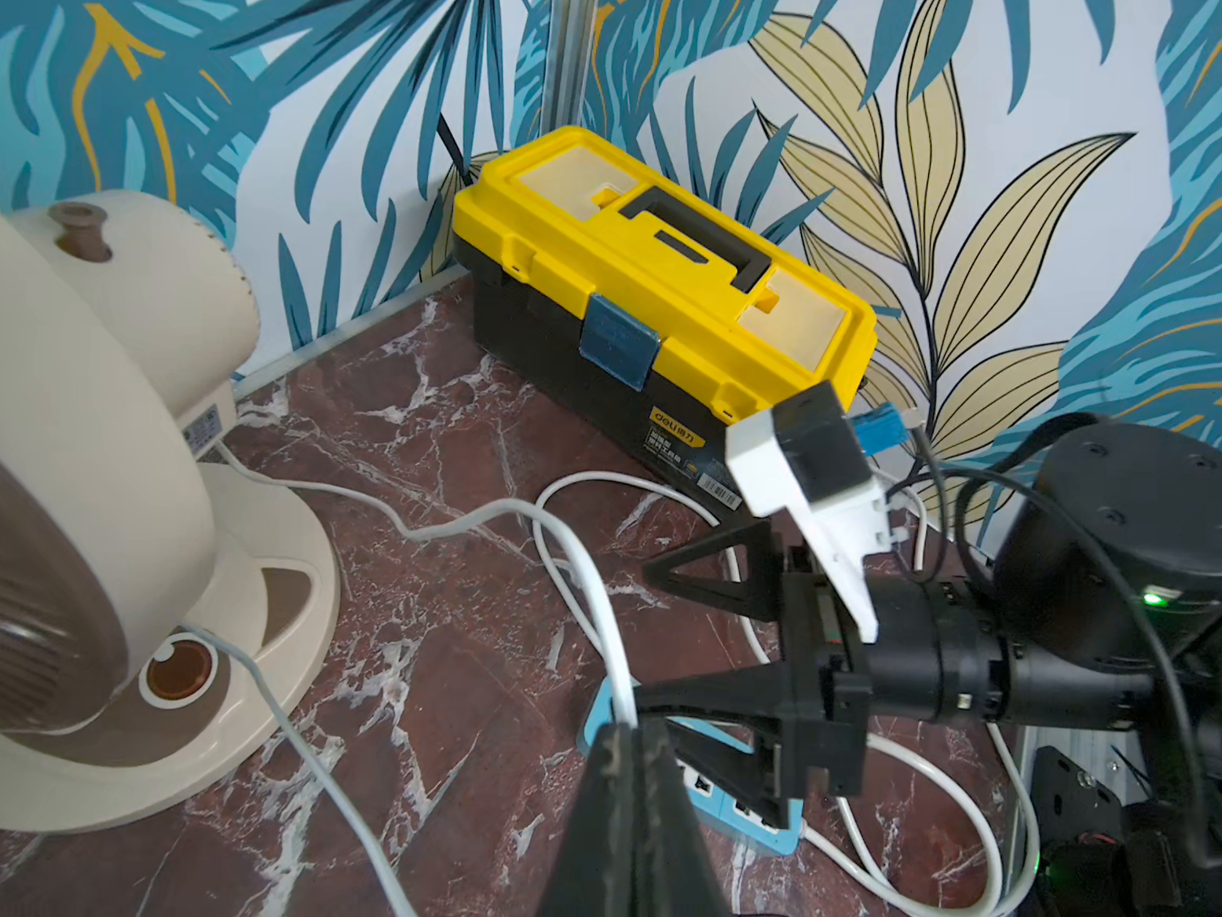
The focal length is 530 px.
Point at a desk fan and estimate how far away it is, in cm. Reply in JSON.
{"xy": [66, 325], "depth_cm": 14.6}
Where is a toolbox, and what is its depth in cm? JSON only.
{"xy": [657, 316], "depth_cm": 40.1}
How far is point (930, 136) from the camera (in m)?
0.450
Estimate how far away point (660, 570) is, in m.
0.300
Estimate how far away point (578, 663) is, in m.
0.410
